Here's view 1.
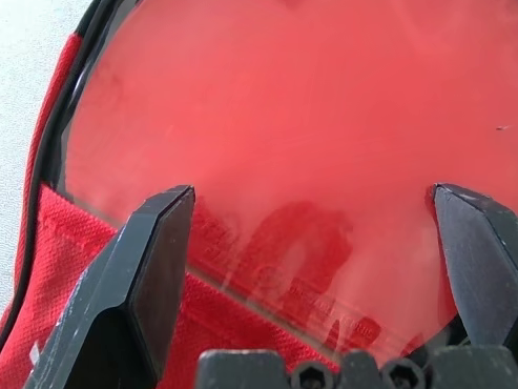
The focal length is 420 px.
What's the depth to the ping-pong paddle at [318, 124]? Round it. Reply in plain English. Maybe 0.14 m.
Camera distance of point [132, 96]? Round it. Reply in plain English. Estimated at 0.15 m.
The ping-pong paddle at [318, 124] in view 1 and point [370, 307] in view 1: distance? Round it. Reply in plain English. It's about 0.06 m.
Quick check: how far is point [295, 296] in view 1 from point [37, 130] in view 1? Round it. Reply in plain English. Looks like 0.11 m.
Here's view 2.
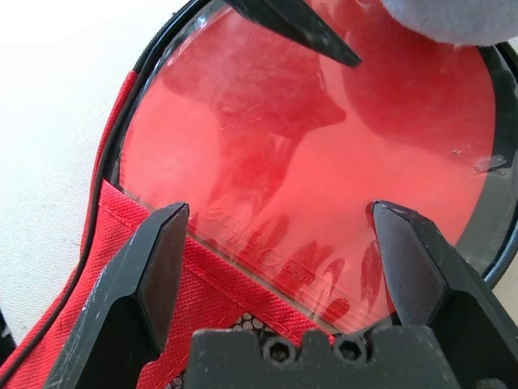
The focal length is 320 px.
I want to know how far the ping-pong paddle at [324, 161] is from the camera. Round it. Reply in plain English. I'd say 0.14 m.
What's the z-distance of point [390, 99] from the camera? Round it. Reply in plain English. Depth: 0.14 m.
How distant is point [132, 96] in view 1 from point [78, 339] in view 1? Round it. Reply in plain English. I get 0.10 m.
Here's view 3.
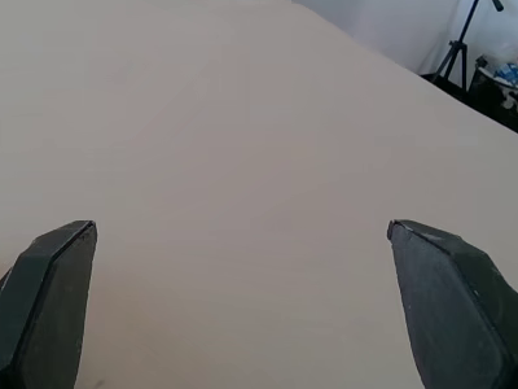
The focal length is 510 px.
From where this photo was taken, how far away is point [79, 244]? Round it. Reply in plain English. That's 0.11 m.
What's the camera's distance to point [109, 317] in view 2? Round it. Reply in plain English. Around 0.07 m.
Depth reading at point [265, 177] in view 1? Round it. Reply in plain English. Looks like 0.14 m.
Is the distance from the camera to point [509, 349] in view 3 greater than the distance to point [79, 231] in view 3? No
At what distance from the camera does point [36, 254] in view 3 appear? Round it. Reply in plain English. I'd say 0.09 m.
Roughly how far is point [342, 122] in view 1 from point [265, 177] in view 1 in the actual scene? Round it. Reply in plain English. Estimated: 0.03 m.
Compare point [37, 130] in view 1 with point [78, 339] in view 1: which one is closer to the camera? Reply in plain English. Point [78, 339] in view 1 sits closer.
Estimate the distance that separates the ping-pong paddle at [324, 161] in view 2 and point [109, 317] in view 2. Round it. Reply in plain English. Approximately 0.10 m.
